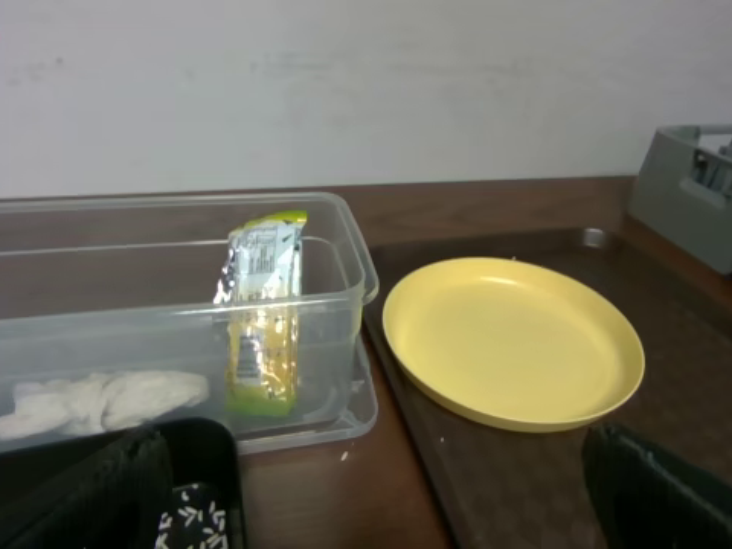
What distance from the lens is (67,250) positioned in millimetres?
332

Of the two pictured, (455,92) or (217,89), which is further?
(455,92)

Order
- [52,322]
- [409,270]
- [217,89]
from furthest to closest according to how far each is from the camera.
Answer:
[217,89], [409,270], [52,322]

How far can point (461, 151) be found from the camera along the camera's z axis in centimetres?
62.5

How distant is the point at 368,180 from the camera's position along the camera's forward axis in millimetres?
622

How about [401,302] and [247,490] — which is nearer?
[247,490]

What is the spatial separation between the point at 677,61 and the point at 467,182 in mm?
305

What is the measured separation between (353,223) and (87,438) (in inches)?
7.20

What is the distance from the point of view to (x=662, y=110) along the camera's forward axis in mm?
650

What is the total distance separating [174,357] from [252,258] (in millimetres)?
87

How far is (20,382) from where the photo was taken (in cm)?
23.7

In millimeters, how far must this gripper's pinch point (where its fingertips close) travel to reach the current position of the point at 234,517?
180

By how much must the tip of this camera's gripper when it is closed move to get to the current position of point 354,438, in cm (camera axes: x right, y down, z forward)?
(-0.7, 6.3, 19.8)

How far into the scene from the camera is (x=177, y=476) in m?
0.258

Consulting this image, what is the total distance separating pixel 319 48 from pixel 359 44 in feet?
0.143

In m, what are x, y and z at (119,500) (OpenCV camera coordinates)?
(-0.039, 0.036, 0.078)

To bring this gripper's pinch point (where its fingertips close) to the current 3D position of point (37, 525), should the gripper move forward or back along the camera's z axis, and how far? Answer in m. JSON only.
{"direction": "back", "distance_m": 0.035}

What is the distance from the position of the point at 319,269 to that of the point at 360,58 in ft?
1.002

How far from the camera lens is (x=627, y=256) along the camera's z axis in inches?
19.01

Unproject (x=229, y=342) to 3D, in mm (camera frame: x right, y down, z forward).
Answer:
(-68, 34, 249)

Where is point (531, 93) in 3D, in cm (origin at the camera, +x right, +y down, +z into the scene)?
(20.3, -22.2, 60.3)

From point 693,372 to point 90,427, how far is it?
392mm

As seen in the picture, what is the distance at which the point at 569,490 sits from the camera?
0.882ft

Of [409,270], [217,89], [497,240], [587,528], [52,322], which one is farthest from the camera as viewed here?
[217,89]

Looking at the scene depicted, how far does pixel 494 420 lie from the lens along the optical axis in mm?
298

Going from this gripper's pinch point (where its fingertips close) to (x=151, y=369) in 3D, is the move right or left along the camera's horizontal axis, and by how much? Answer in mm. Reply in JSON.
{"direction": "left", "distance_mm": 108}
